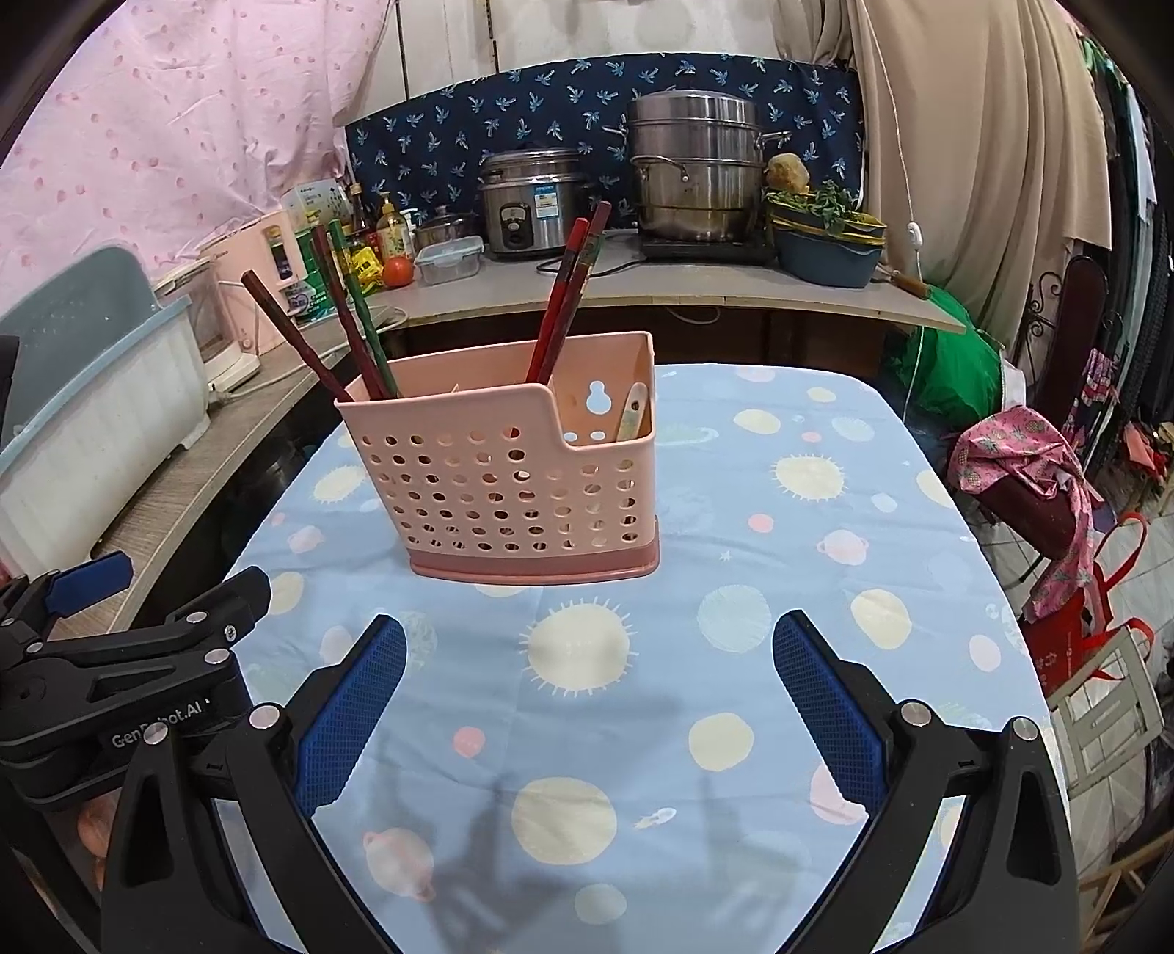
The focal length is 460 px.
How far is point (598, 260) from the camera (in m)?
0.850
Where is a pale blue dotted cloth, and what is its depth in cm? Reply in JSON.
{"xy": [596, 770], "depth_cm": 20.8}
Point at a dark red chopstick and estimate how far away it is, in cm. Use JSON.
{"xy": [580, 227], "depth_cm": 22.4}
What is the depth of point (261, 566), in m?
0.341
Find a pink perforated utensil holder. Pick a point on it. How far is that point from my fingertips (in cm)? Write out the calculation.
Where the fingertips would meet: pixel (593, 618), depth ≈ 12.9 cm
Pink perforated utensil holder: pixel (499, 478), depth ≈ 25.3 cm
Ahead = object depth - fingertip depth = 25.3 - 12.9 = 12.4 cm
Right of the fingertips ≈ -5.2 cm
Down from the fingertips ≈ -4.5 cm
Total distance = √(ahead² + right² + down²) = √(12.4² + (-5.2)² + (-4.5)²) = 14.2 cm
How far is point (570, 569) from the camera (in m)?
0.301
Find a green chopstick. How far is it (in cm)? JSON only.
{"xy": [336, 227], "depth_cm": 21.5}
